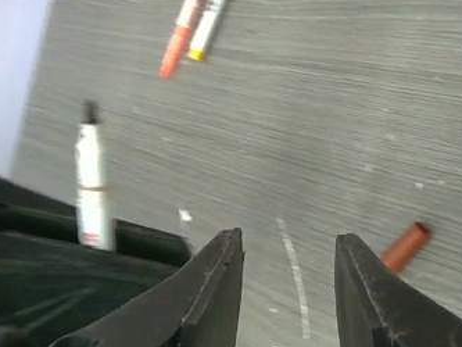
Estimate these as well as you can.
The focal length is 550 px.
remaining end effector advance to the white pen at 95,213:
2.4 centimeters
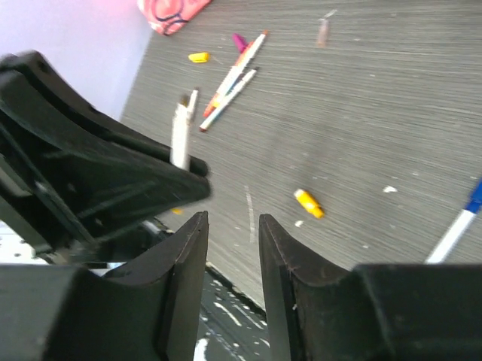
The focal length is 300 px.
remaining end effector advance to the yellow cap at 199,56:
41.7 centimeters
